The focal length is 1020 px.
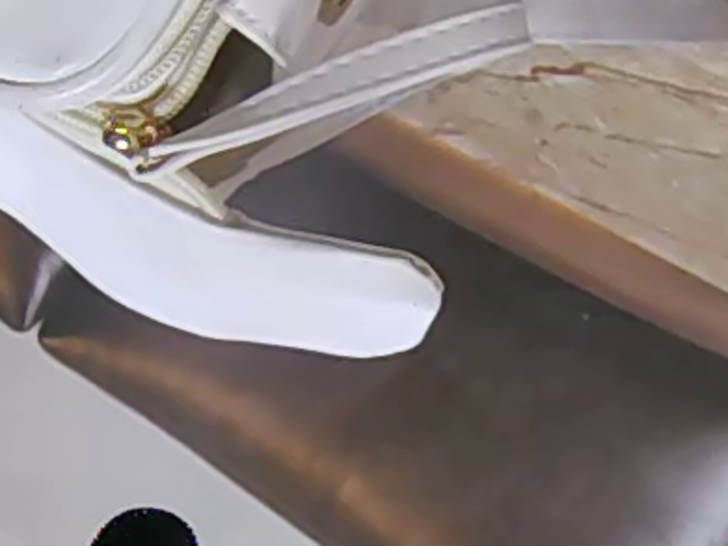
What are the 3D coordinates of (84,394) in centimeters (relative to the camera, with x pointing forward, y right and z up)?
(56.2, -15.8, -6.8)

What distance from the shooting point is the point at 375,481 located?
51.1 centimetres

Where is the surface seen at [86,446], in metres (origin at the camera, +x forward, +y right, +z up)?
(0.549, -0.154, -0.096)

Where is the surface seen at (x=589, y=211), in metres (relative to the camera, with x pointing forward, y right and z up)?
(0.530, 0.113, 0.029)

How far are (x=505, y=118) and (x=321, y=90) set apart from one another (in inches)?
11.01

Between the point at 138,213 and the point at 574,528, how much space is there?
1.080 ft

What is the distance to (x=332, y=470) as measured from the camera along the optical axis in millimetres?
518

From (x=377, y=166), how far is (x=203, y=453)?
18.6cm

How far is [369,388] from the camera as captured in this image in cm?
53.1

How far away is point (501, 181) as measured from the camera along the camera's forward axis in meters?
0.558

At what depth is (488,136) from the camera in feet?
1.742

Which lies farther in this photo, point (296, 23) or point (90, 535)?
point (90, 535)

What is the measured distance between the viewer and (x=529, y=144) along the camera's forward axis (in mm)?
498

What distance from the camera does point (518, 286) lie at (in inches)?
21.22

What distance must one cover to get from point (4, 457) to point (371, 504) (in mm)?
213

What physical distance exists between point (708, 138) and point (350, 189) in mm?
247

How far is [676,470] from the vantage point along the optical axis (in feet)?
1.595

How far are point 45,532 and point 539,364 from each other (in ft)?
0.913

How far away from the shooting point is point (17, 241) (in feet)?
2.007
